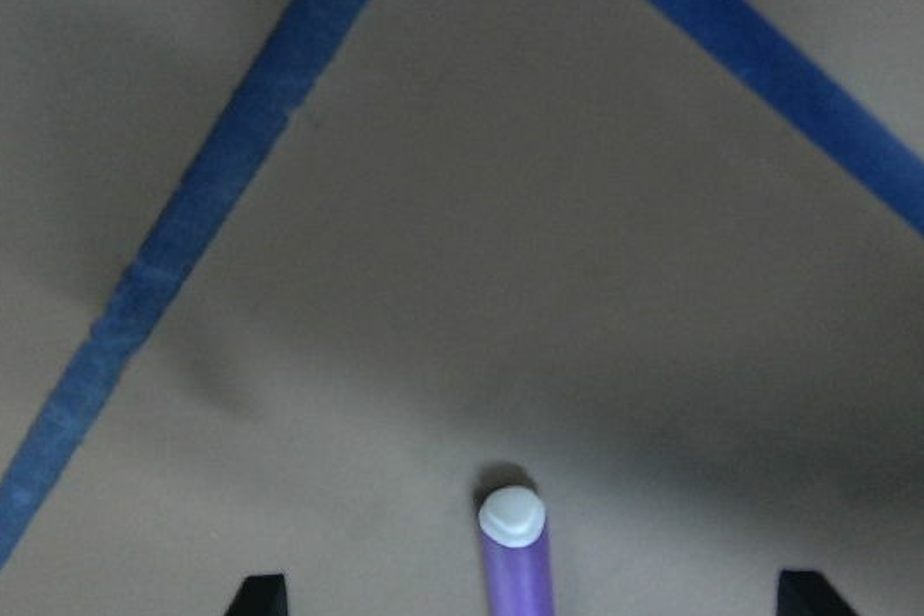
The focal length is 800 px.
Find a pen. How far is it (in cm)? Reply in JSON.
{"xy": [517, 611], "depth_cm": 19.5}
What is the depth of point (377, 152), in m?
0.144
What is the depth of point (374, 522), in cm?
18.9
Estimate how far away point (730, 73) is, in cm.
14.0
